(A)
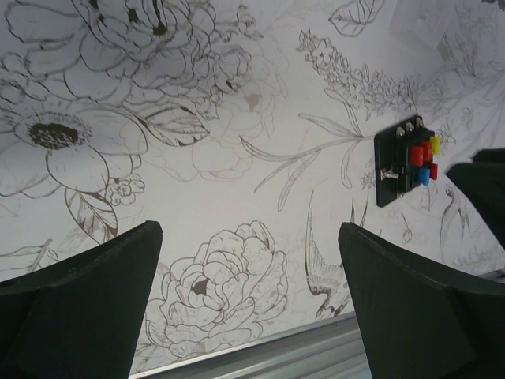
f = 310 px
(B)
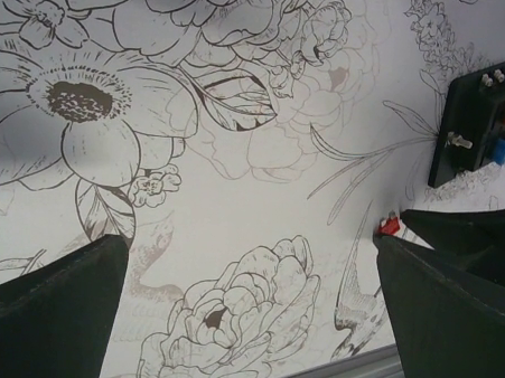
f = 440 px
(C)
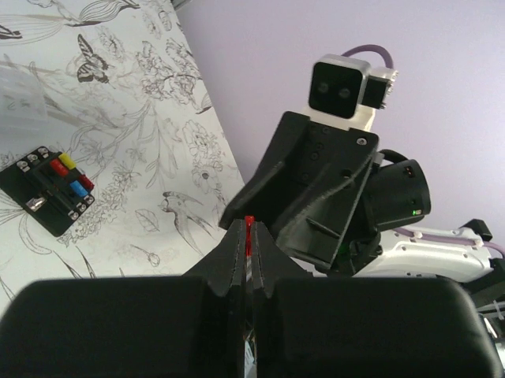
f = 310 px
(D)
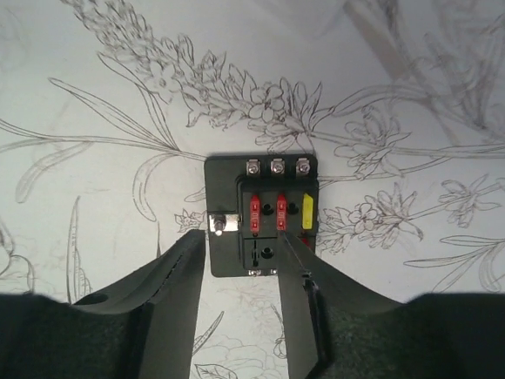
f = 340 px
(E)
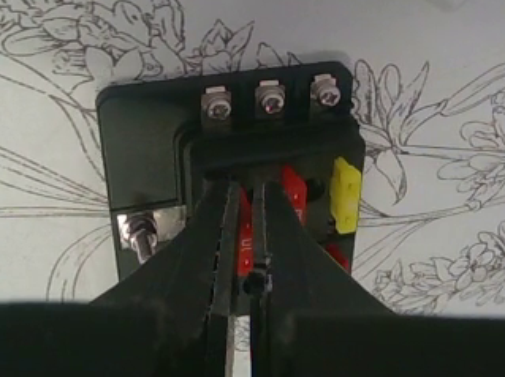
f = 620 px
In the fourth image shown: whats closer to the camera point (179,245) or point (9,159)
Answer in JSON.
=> {"result": "point (179,245)"}
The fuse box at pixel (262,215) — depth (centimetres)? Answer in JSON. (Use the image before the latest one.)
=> {"result_cm": 20.5}
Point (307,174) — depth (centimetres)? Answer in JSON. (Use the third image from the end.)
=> {"result_cm": 22.1}
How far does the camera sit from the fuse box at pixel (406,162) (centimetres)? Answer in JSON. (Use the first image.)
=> {"result_cm": 30.9}
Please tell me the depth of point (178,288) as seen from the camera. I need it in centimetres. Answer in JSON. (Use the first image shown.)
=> {"result_cm": 24.4}
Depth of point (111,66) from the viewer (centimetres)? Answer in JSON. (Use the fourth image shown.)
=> {"result_cm": 19.3}
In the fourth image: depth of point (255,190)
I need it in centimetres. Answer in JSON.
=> {"result_cm": 20.0}
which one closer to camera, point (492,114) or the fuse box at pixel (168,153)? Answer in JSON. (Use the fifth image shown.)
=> {"result": "fuse box at pixel (168,153)"}
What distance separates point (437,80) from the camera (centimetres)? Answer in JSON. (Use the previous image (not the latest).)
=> {"result_cm": 20.5}
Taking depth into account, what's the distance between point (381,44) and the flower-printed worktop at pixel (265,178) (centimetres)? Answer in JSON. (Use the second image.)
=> {"result_cm": 9.6}
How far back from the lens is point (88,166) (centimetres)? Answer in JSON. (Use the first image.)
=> {"result_cm": 18.5}
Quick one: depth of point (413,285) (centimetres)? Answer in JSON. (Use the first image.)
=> {"result_cm": 7.9}
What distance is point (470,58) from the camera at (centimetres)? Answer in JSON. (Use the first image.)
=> {"result_cm": 35.0}
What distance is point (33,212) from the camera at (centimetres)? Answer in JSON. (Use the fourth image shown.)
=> {"result_cm": 22.0}
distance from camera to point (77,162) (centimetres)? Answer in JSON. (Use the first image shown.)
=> {"result_cm": 18.2}
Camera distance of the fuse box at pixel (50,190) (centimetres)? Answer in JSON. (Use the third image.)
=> {"result_cm": 32.3}
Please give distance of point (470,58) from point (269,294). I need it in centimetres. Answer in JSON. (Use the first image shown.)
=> {"result_cm": 34.6}
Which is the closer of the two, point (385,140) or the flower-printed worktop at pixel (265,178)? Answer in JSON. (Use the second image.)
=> {"result": "flower-printed worktop at pixel (265,178)"}
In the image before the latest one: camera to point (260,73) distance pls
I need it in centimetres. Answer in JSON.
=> {"result_cm": 19.9}
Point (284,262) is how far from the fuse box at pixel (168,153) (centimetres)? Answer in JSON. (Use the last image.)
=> {"result_cm": 8.1}
